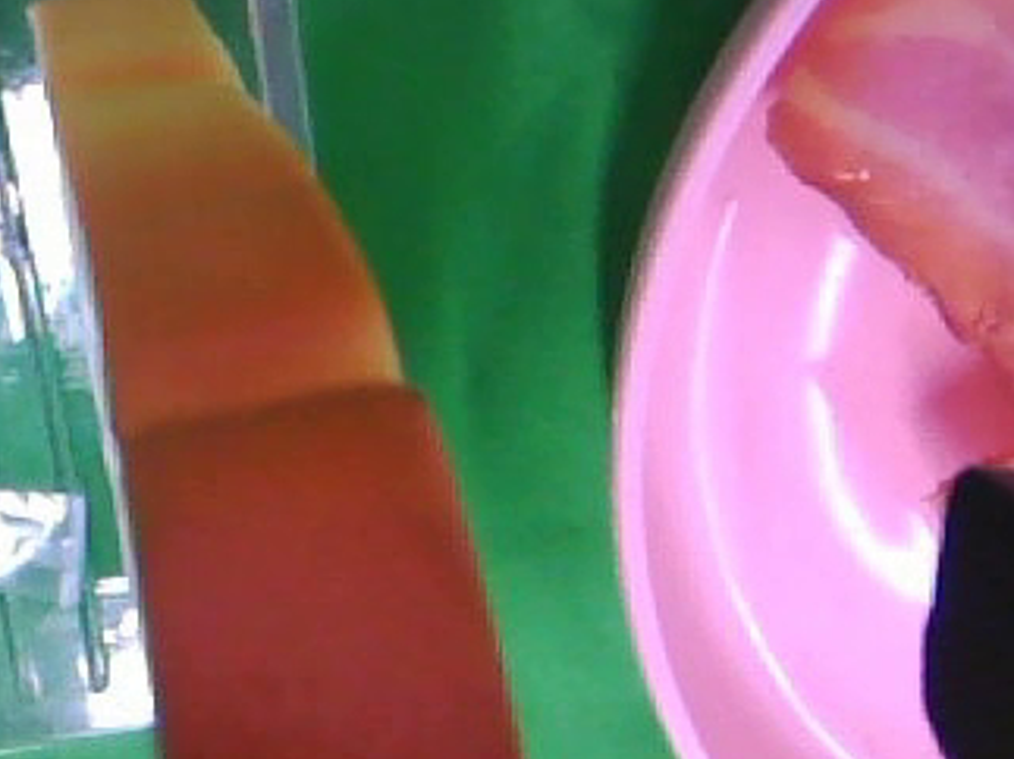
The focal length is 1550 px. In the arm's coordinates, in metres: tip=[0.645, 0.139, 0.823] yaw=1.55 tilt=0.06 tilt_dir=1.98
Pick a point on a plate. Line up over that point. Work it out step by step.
Plate: at (802, 399)
Where the gripper would land: (263, 196)
Error right in the picture ≈ 0.073 m
Error up in the picture ≈ -0.024 m
Picture right, in the arm's axes = (cos(yaw), sin(yaw)) = (cos(1.55), sin(1.55)) = (0.021, 1.000)
Picture up, in the arm's axes = (-sin(yaw), cos(yaw)) = (-1.000, 0.021)
Move = error right × picture right + error up × picture up = 0.073 × (0.021, 1.000) + (-0.024) × (-1.000, 0.021) = (0.026, 0.072) m
New position = tip + move = (0.645, 0.139) + (0.026, 0.072) = (0.671, 0.211) m
Length of the move = √(0.026² + 0.072²) = 0.077 m
Lined up already (within 0.02 m)? 0.077 ≥ 0.02, so no
